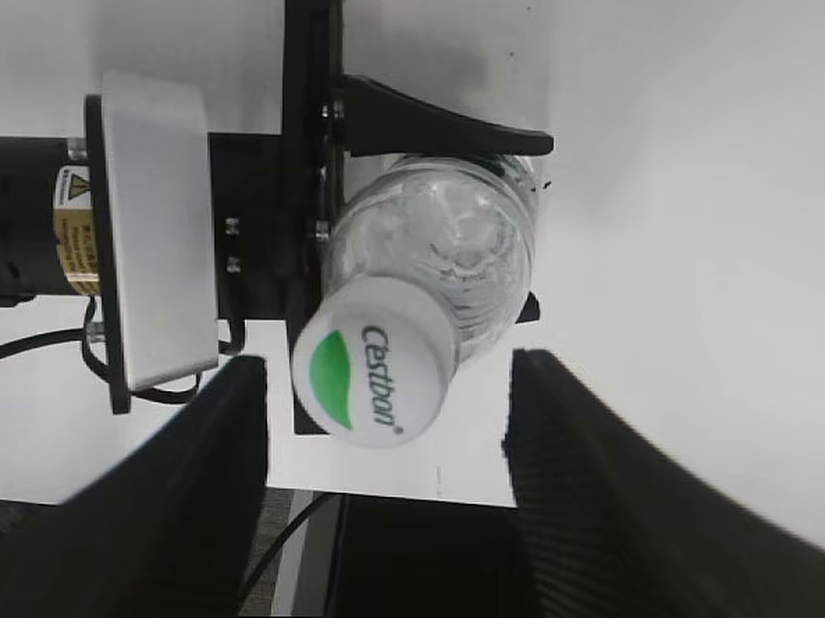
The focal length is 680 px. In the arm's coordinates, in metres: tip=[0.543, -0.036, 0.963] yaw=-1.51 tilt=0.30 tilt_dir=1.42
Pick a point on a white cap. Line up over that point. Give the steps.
White cap: pixel (374, 354)
Going straight down, the gripper lands at: (402, 375)
Gap right in the image ~ -0.005 m
Gap up in the image ~ 0.003 m
Image right, in the arm's axes = (cos(yaw), sin(yaw)) = (cos(-1.51), sin(-1.51)) = (0.061, -0.998)
Image up, in the arm's axes = (-sin(yaw), cos(yaw)) = (0.998, 0.061)
Move = gap right * image right + gap up * image up = -0.005 * (0.061, -0.998) + 0.003 * (0.998, 0.061) = (0.003, 0.005) m
Target = tip + move = (0.543, -0.036) + (0.003, 0.005) = (0.546, -0.031) m
Length of the move = sqrt(0.003**2 + 0.005**2) = 0.006 m
Lined up already (within 0.02 m)? 0.006 < 0.02, so yes
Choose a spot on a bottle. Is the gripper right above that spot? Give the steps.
Bottle: pixel (430, 249)
Going straight down, the gripper lands at: (402, 375)
Gap right in the image ~ -0.007 m (measured in the arm's xy plane; from this camera angle, the point appears right of the landing spot)
Gap up in the image ~ 0.004 m
Image right, in the arm's axes = (cos(yaw), sin(yaw)) = (cos(-1.51), sin(-1.51)) = (0.061, -0.998)
Image up, in the arm's axes = (-sin(yaw), cos(yaw)) = (0.998, 0.061)
Move = gap right * image right + gap up * image up = -0.007 * (0.061, -0.998) + 0.004 * (0.998, 0.061) = (0.004, 0.007) m
Target = tip + move = (0.543, -0.036) + (0.004, 0.007) = (0.547, -0.029) m
Length of the move = sqrt(0.004**2 + 0.007**2) = 0.008 m
Lined up (within 0.02 m)? 0.008 < 0.02, so yes
